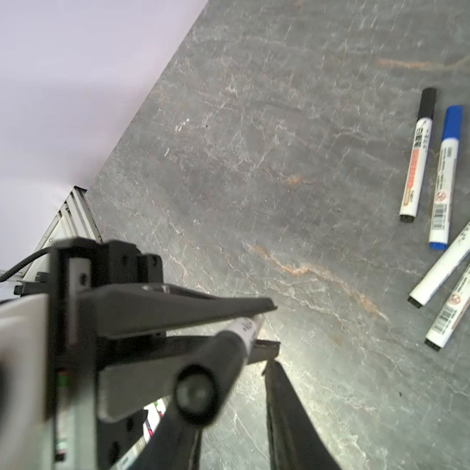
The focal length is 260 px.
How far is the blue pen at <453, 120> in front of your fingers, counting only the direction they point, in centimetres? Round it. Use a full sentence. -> For the fingertips to be even with the blue pen at <453, 120>, the arm must advance 22cm.
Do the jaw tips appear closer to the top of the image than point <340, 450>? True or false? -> True.
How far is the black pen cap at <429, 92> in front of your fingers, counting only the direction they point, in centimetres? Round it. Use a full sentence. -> For the fingertips to be even with the black pen cap at <429, 92>, the arm must advance 25cm.
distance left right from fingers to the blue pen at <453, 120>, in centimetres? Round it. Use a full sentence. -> For the fingers to line up with the blue pen at <453, 120>, the hand should shift 22cm right.
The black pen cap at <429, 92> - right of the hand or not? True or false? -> true
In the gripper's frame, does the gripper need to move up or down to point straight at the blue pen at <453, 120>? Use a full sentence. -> For pointing at the blue pen at <453, 120>, the required vertical shift in gripper coordinates is up.
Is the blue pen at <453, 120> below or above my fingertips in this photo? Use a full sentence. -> In the photo, the blue pen at <453, 120> is above the fingertips.
